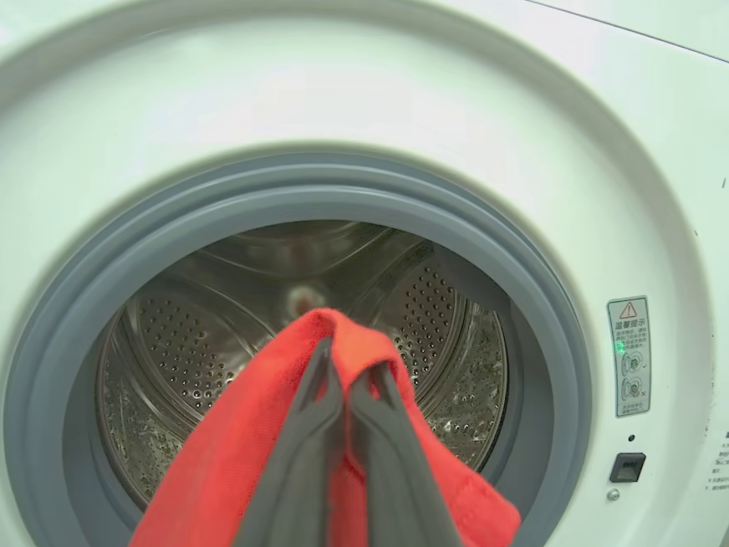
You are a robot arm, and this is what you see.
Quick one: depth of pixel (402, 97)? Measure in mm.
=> Pixel (402, 97) sits about 176 mm away.
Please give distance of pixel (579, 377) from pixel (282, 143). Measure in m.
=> ~0.202 m
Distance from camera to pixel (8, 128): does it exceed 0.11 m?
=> Yes
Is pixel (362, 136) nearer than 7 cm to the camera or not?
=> No
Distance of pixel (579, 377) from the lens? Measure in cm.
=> 23.3 cm or so.
